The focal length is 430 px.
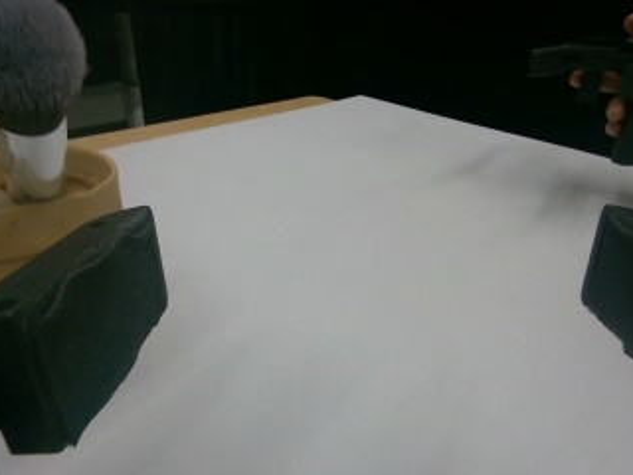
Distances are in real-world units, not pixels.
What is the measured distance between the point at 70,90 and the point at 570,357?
249mm

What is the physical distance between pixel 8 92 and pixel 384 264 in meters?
0.216

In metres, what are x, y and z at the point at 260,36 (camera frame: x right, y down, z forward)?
(-0.199, -0.717, 1.545)

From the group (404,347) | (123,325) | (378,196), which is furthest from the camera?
(378,196)

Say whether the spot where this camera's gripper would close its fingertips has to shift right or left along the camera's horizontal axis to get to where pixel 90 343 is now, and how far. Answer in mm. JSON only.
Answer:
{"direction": "left", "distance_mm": 52}

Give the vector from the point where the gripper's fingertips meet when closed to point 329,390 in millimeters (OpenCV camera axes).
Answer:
(-11, 67, 81)

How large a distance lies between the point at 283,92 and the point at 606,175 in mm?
1222

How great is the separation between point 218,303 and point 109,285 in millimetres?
169

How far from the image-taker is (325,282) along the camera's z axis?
263mm

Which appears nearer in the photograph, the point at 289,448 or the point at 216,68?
the point at 289,448

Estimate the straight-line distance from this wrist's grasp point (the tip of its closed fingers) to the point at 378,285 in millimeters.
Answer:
157

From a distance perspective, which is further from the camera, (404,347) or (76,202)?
(404,347)

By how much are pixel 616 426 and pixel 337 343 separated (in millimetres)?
132

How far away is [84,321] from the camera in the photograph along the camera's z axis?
67mm

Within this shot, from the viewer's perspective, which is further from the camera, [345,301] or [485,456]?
[345,301]

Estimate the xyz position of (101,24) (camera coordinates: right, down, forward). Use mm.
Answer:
(-825, -821, 1703)

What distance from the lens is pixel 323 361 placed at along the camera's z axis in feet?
0.679

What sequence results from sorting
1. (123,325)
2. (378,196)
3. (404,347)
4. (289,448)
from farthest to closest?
1. (378,196)
2. (404,347)
3. (289,448)
4. (123,325)

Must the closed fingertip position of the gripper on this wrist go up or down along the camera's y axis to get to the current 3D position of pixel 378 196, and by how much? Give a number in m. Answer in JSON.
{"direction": "up", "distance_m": 0.038}

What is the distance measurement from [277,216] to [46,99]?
0.214 metres

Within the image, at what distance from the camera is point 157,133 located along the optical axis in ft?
1.740

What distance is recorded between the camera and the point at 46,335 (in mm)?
60

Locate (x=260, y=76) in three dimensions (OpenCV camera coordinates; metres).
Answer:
(-0.207, -0.600, 1.614)

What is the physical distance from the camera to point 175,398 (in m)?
0.183

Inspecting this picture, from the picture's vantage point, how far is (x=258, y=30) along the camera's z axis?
154.2 centimetres

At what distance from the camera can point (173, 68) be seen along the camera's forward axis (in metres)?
2.348

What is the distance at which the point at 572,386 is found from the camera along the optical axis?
201 mm
